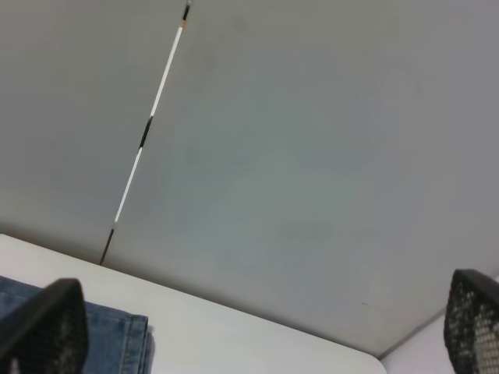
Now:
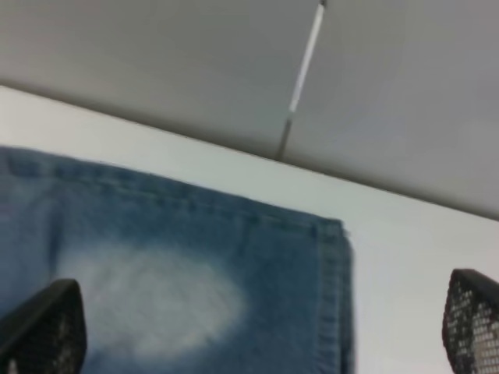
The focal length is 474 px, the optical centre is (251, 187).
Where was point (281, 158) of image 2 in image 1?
[103, 262]
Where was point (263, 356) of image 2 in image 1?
out of view
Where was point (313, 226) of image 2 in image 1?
[122, 321]
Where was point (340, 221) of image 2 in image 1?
[145, 318]
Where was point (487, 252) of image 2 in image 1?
[262, 349]
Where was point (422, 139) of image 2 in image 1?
[214, 252]
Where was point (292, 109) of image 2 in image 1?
[116, 220]
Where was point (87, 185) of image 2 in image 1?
out of view
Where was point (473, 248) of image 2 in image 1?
[251, 345]
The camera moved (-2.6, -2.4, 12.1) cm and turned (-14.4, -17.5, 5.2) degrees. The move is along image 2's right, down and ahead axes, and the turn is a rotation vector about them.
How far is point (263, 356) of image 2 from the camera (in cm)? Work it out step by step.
Match in image 1: out of view, so can't triangulate
Estimated depth: about 40.3 cm
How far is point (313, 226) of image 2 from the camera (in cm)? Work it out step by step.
Match in image 1: (122, 321)
Lens distortion: small
With the camera's turn undone = (122, 321) rotated by (14.4, 17.5, -5.2) degrees = (279, 200)
Disparity in x = 279 - 313 = -34 px
Pixels from centre = 279 - 251 = 28 px
Depth = (focal length * move right - pixels from centre * move ahead) / disparity = (474 * (-2.6) - 28 * 12.1) / (-34) = (-1232.4 - 338.8) / (-34) = -1571.2 / (-34) = 46.2 cm
